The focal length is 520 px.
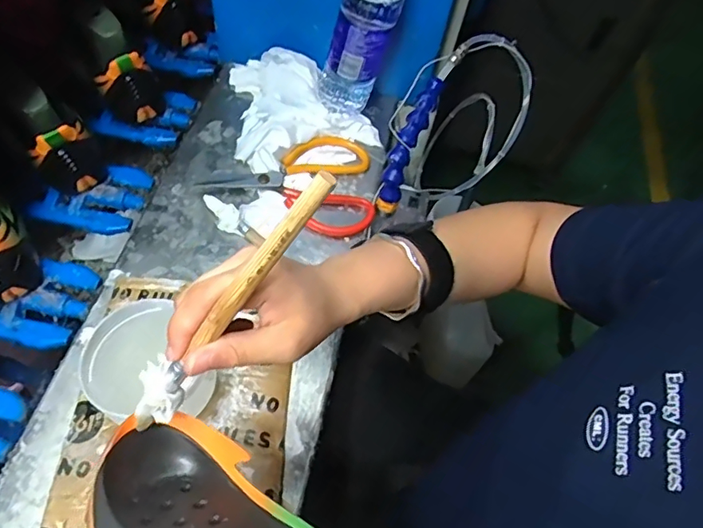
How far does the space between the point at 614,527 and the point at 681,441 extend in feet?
0.146

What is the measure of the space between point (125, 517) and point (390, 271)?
20.6cm

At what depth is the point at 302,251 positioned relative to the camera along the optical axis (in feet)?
1.778

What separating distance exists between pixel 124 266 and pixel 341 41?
1.112 feet

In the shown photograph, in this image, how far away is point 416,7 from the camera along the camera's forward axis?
0.594 metres

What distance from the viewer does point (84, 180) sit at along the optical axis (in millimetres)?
576

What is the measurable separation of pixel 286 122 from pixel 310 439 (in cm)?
35.0

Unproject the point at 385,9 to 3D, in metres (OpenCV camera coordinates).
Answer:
(0.037, -0.277, 0.556)

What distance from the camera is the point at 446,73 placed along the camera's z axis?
22.10 inches

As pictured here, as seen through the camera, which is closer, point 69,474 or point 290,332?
point 290,332

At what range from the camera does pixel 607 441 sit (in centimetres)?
23.9

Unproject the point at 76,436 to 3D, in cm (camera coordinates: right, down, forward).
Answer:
(-22.8, 14.2, 42.2)

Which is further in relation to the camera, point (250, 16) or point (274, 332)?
point (250, 16)

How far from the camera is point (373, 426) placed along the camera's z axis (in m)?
0.553

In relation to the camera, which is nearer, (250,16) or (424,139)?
(250,16)

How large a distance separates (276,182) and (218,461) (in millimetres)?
342

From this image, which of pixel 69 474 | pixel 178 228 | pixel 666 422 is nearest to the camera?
pixel 666 422

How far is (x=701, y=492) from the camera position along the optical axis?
204 mm

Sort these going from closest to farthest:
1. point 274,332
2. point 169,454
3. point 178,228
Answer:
point 274,332, point 169,454, point 178,228

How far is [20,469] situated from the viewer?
1.351ft

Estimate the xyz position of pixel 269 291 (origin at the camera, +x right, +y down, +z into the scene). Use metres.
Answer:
(-0.044, 0.014, 0.273)

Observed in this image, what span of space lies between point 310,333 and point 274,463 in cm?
18.9

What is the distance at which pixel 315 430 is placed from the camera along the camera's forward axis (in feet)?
1.487
